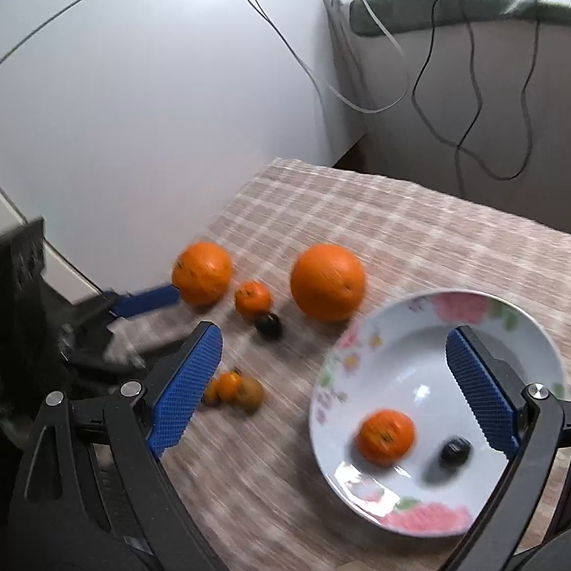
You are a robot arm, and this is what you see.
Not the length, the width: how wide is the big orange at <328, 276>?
Roughly 62 millimeters
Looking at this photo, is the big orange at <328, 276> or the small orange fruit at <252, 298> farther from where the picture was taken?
The small orange fruit
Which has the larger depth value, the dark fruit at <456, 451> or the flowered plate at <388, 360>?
The flowered plate
